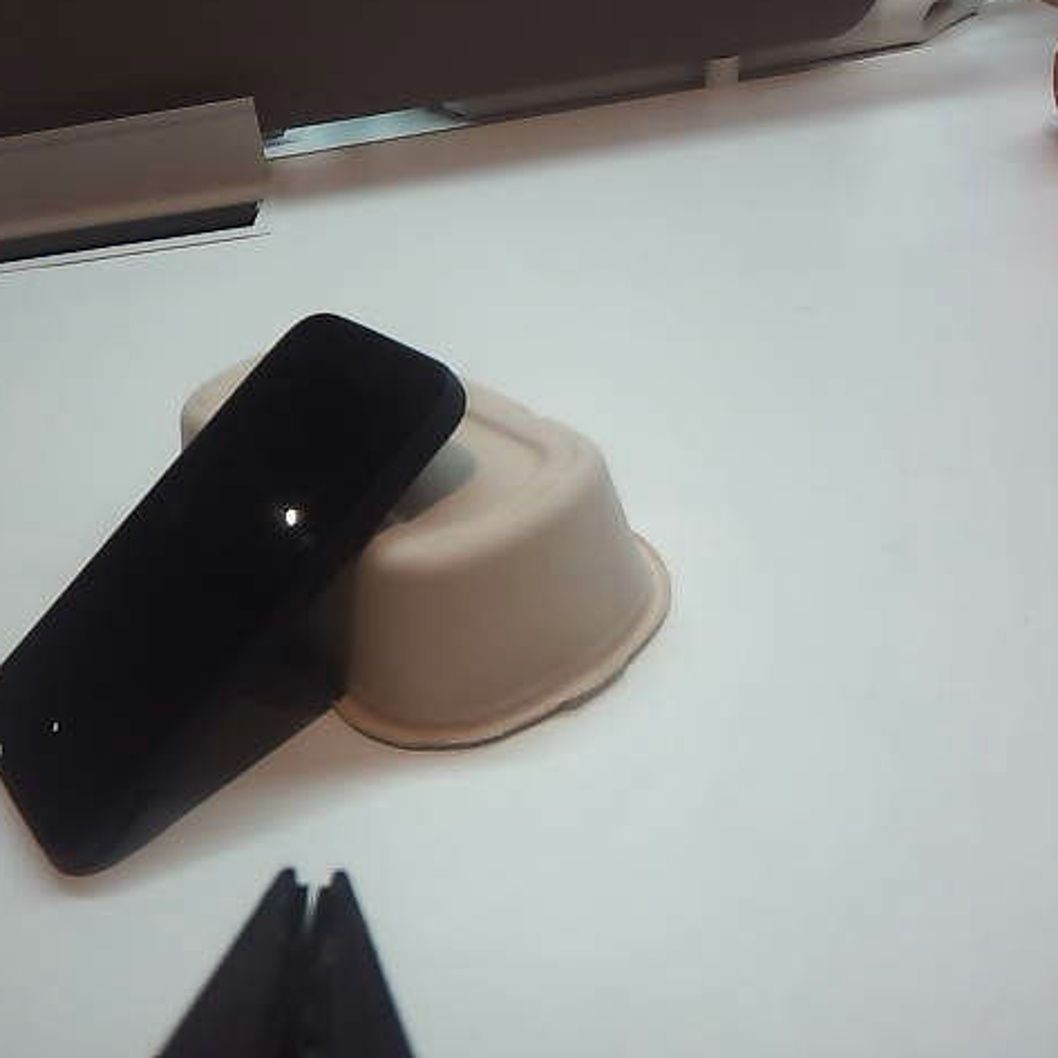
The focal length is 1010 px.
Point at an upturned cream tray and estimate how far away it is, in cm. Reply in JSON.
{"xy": [511, 555], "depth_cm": 27.1}
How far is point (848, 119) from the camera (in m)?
0.621
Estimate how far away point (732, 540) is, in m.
0.330
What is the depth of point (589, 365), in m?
0.435
